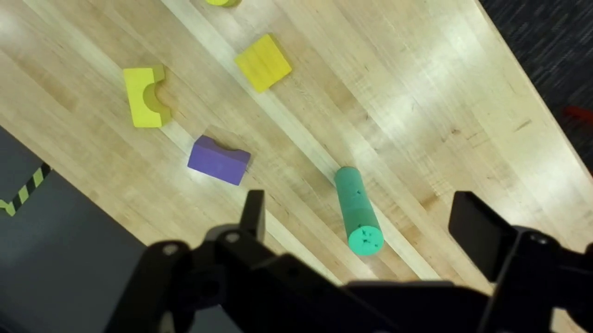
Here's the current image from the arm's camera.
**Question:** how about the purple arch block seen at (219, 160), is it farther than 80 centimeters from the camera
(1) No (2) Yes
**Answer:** 1

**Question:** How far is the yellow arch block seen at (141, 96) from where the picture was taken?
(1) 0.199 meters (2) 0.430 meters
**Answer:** 2

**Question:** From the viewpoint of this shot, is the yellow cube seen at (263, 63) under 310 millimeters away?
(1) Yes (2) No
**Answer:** 2

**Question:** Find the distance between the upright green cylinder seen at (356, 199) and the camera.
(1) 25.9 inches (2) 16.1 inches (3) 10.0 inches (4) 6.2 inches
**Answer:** 2

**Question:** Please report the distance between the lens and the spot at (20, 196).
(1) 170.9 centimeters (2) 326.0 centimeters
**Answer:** 1

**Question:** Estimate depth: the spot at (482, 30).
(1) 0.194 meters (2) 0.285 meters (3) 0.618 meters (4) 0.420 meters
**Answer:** 4

